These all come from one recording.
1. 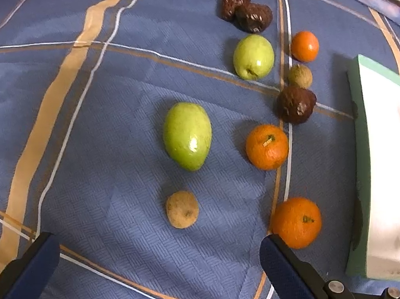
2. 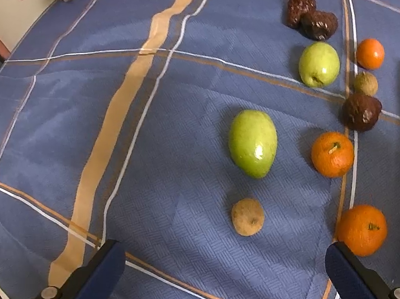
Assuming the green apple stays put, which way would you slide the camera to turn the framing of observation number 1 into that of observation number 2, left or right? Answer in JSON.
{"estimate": "left"}

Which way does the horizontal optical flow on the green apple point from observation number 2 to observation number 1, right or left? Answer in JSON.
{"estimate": "left"}

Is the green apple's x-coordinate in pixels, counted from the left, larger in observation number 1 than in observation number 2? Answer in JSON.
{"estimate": "no"}

